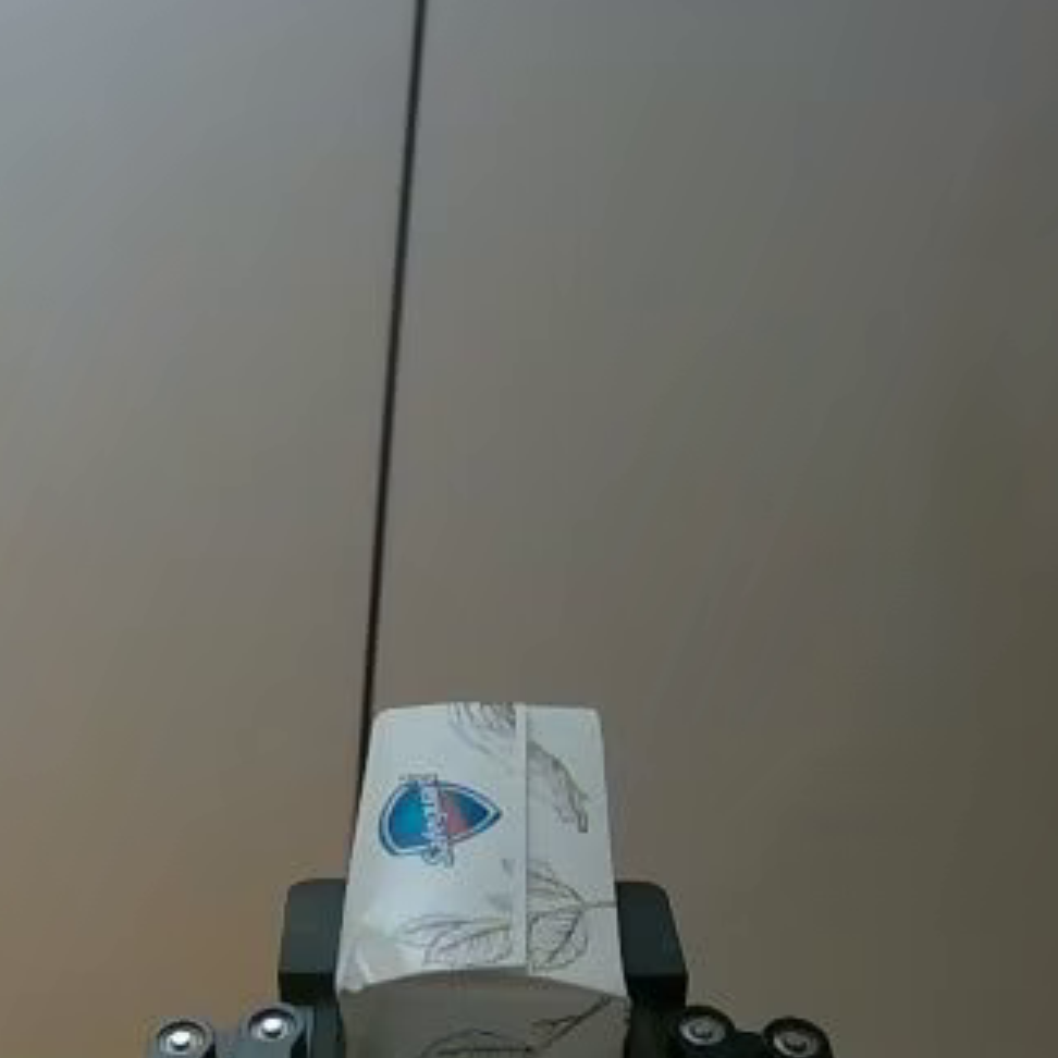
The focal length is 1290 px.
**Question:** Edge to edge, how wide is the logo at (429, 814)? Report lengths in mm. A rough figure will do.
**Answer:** I'd say 12 millimetres.

